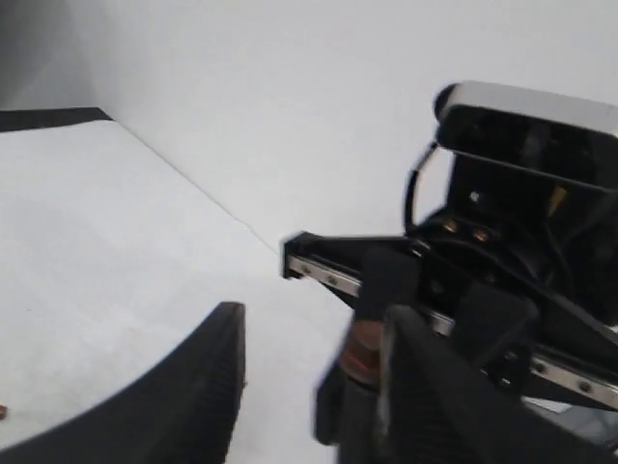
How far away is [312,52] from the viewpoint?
0.66 metres

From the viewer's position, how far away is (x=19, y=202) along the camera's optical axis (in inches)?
20.00

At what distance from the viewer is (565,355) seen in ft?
0.56

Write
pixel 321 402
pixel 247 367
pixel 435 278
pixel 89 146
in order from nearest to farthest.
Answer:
1. pixel 321 402
2. pixel 435 278
3. pixel 247 367
4. pixel 89 146

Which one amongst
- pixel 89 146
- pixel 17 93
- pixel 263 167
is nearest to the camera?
pixel 89 146

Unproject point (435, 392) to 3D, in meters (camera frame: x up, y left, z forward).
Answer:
(-0.030, -0.021, 0.079)

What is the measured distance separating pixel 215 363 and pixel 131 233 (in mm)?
536

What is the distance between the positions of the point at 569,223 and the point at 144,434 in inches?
8.31

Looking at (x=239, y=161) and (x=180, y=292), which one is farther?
(x=239, y=161)

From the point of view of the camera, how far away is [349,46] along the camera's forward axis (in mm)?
644

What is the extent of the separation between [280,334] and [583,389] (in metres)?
0.48

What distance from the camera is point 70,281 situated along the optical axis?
471 mm

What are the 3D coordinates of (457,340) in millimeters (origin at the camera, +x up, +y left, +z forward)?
(-40, -45, 148)

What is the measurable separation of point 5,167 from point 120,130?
25.0cm

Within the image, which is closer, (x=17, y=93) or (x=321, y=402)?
(x=321, y=402)

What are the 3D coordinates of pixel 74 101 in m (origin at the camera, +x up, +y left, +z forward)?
(0.183, 0.394, 0.806)

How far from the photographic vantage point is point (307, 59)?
2.190 feet

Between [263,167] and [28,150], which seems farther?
[263,167]

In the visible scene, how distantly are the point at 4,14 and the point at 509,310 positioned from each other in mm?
925

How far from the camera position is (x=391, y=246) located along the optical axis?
198mm

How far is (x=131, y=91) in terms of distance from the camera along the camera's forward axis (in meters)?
0.77

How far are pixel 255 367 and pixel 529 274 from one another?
0.42 meters

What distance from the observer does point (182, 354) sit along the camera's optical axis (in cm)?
8.9
